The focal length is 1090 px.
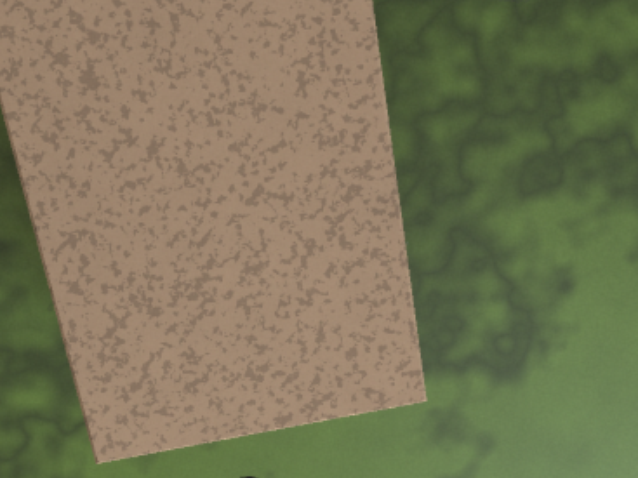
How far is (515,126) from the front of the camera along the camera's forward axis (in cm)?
29.7

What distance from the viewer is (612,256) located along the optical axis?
0.316 m

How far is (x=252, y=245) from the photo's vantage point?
23.8 cm

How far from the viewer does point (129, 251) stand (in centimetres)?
23.5

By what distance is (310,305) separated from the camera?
0.245m

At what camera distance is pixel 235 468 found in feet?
1.068

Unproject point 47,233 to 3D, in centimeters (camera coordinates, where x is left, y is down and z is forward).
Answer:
(5.8, -0.1, 23.1)

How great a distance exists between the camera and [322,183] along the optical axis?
235 millimetres

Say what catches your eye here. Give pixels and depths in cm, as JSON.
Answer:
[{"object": "box", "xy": [206, 153], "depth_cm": 22.9}]

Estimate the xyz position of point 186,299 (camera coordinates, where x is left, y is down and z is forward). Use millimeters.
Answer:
(29, 14, 241)

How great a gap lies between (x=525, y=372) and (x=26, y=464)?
149 millimetres

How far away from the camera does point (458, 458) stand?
0.334 meters
